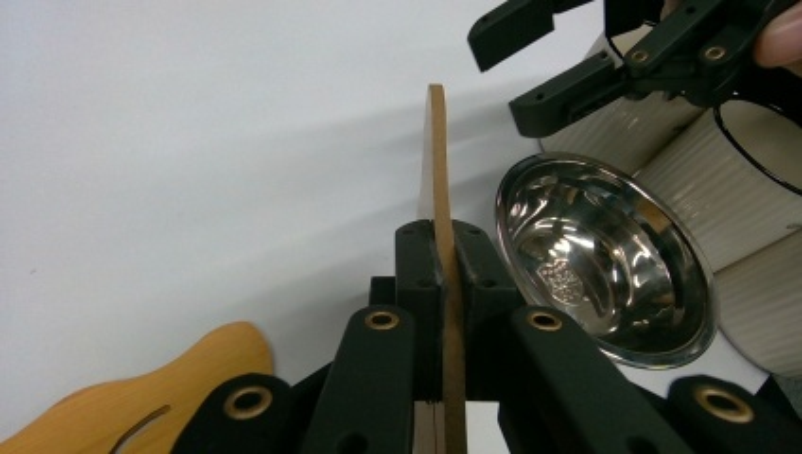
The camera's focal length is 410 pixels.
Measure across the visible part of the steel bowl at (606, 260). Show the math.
Physical size ≈ 13.3 cm
Edge pixels: (500, 187), (716, 331)
Size in the image = √((716 − 500)² + (331 − 187)²) = 260 px
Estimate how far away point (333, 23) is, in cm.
35.7
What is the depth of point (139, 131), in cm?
24.4
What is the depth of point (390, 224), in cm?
25.4
